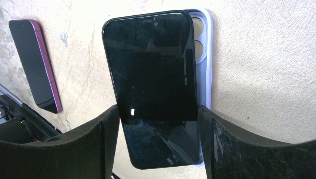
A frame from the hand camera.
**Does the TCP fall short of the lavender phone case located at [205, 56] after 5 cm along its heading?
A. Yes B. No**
B.

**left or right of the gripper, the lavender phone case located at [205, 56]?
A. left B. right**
B.

